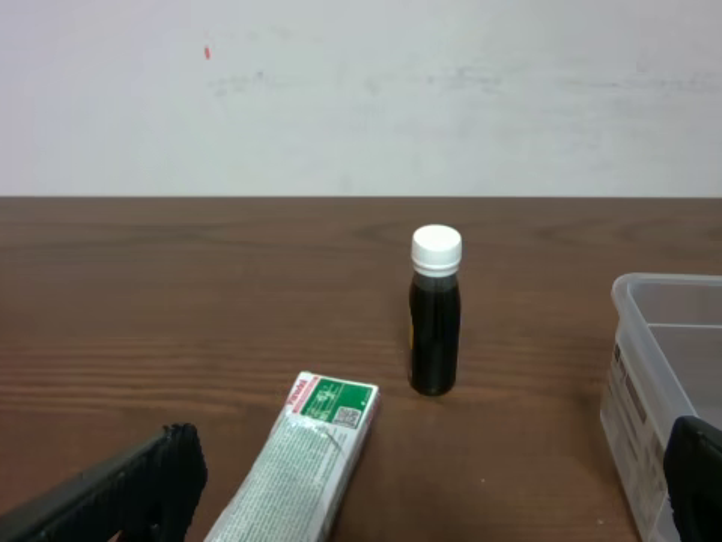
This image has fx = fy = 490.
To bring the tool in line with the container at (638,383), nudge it right.
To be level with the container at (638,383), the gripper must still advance 121 millimeters.
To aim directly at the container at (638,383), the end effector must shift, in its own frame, down.
